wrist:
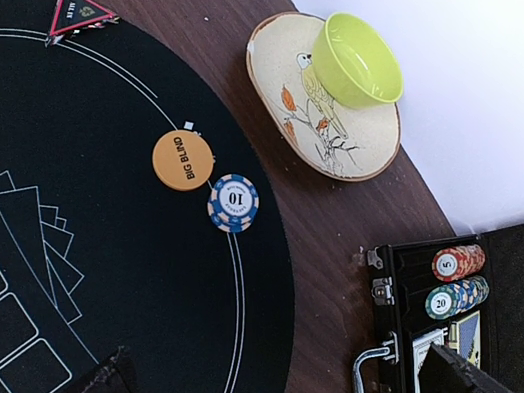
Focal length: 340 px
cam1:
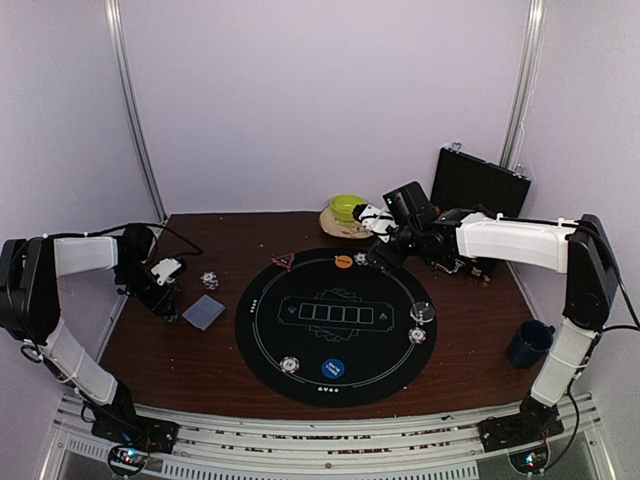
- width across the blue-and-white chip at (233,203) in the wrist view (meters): 0.041
